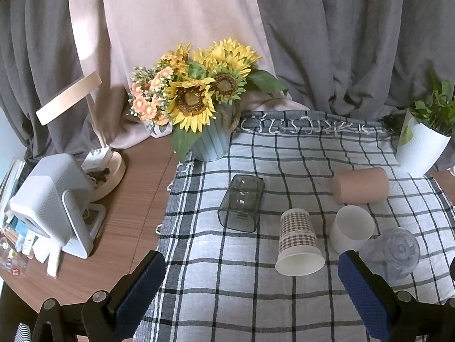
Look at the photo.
Question: Imagine someone sliding the checked cloth at (240, 306) over to the tan cup at (361, 185). Right or left, in the image?
A. right
B. left
Answer: A.

Question: Toward the sunflower vase: does the white cup at (352, 232) go closer to the camera or farther from the camera?
A. farther
B. closer
Answer: A.

Question: Going by the photo, to move the patterned paper cup at (299, 243) to where the white plant pot at (422, 152) is, would you go right or left?
A. right
B. left
Answer: A.

Question: Which direction on screen, down or up, brings the white cup at (352, 232) to the sunflower vase?
A. down
B. up
Answer: B.

Question: in this photo, which way does the sunflower vase have to slide to end up at the white cup at (352, 232): right or left?
A. left
B. right
Answer: B.

Question: Is the patterned paper cup at (299, 243) less than 26 mm wide?
A. Yes
B. No
Answer: B.

